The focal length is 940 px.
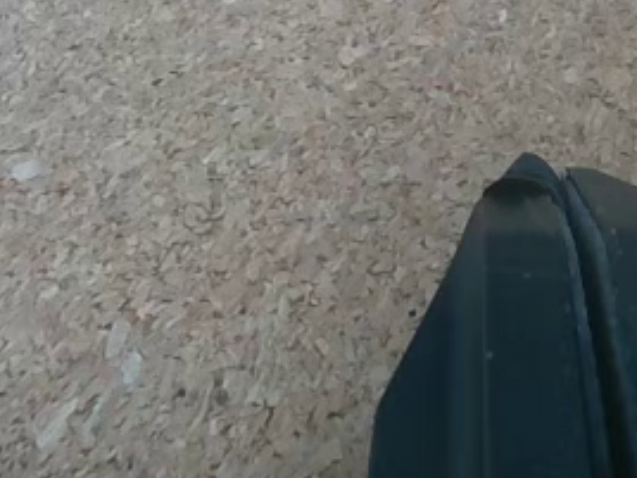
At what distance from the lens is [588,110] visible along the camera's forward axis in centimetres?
11.4

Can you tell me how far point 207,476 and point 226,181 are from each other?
1.43 inches

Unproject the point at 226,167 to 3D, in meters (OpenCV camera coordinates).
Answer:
(-0.011, -0.009, 0.121)

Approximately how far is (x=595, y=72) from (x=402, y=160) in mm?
28

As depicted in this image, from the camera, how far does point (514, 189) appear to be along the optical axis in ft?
0.302

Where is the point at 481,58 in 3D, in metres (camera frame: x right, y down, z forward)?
(0.022, -0.024, 0.122)

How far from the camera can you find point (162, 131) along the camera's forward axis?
126 millimetres

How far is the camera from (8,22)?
5.71 inches

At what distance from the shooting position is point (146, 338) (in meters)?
0.110

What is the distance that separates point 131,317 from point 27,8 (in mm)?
60

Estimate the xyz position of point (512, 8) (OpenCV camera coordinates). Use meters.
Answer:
(0.027, -0.032, 0.126)

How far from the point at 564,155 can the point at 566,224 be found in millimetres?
28

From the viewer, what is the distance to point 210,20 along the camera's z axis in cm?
13.7

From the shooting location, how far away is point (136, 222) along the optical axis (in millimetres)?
119

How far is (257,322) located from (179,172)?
2.5 cm

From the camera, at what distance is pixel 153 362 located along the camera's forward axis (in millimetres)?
108

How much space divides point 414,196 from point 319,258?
0.013 meters

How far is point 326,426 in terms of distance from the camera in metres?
0.099
